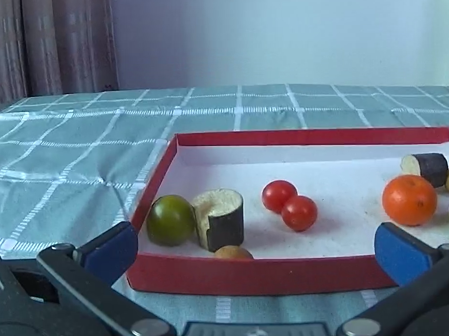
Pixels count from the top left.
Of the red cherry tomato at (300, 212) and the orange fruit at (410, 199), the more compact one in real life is the red cherry tomato.
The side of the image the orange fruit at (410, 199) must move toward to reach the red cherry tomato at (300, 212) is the left.
